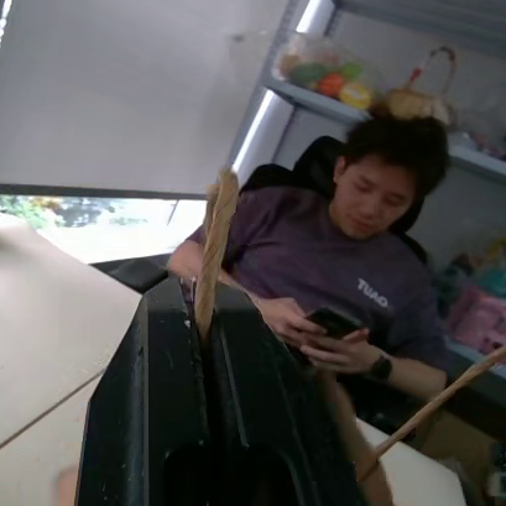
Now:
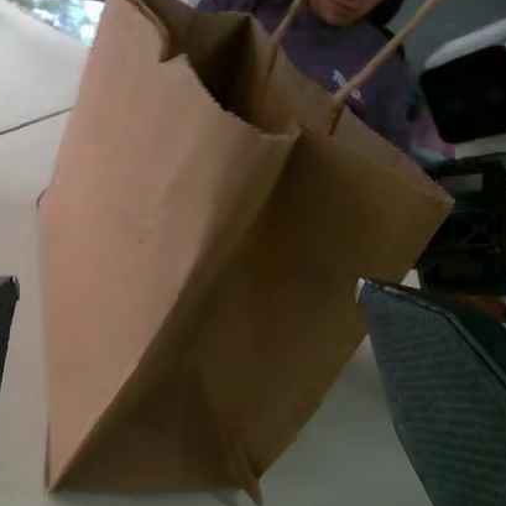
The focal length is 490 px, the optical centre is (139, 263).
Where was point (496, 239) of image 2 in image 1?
out of view
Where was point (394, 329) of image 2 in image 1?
on the gripper
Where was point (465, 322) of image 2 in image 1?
on the gripper
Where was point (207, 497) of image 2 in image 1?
out of view
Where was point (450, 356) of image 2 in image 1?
on the gripper
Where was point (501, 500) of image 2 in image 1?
on the gripper
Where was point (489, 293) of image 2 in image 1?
out of view
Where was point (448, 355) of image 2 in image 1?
on the gripper
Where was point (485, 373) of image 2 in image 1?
on the gripper
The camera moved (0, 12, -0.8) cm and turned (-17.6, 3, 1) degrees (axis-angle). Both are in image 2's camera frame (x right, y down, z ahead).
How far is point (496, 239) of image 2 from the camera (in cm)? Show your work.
Match in image 1: out of view, so can't triangulate
Depth ≈ 20.3 cm
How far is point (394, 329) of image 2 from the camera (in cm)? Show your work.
Match in image 1: it moves with the camera, so can't triangulate
Depth ≈ 8.9 cm
